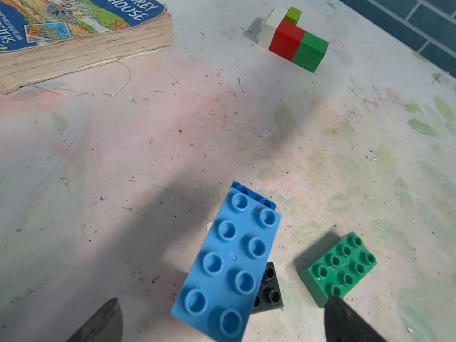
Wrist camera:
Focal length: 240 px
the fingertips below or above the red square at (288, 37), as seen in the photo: below
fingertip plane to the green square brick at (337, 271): 7.9 centimetres
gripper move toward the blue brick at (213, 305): left by 0.4 centimetres, down by 0.4 centimetres, forward by 0.0 centimetres
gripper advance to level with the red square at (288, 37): 31.7 centimetres
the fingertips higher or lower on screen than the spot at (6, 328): higher
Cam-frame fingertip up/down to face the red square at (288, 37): up
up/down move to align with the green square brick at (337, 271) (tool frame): down by 7.8 centimetres
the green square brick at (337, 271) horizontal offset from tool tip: right by 9.7 centimetres
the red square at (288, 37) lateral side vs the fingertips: right
